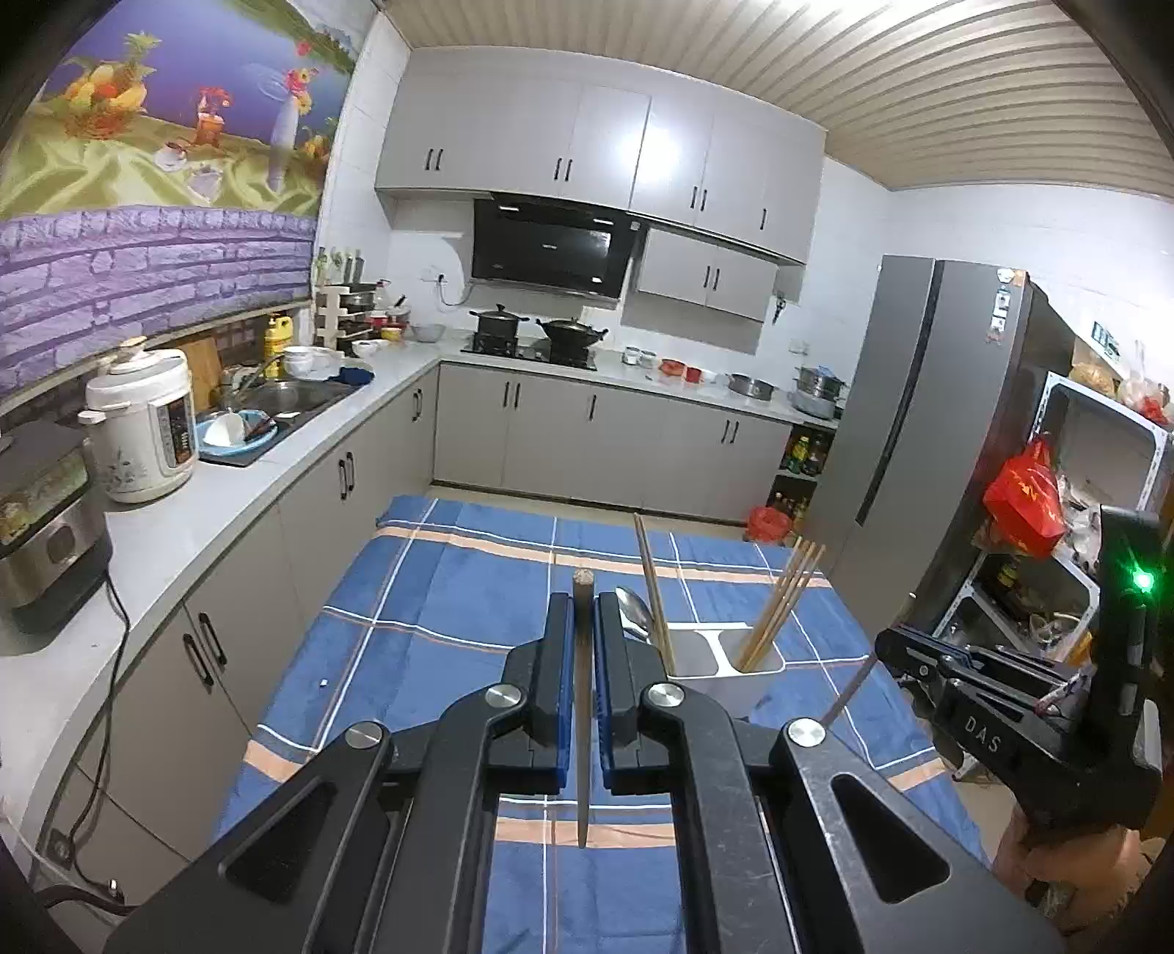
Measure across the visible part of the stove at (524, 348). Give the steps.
True size ≈ 71.7 cm
Opposite edges: (469, 340), (593, 358)
Size in the image = sqrt((593 - 469)^2 + (358 - 340)^2) = 125 px
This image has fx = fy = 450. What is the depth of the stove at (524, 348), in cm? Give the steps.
Distance = focal length * true size / size in the image = 450 * 71.7 / 125 = 258.1 cm
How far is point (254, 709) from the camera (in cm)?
69.8
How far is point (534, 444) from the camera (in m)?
2.43
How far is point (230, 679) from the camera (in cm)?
62.5
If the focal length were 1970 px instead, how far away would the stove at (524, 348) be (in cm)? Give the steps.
Distance = focal length * true size / size in the image = 1970 * 71.7 / 125 = 1130.0 cm
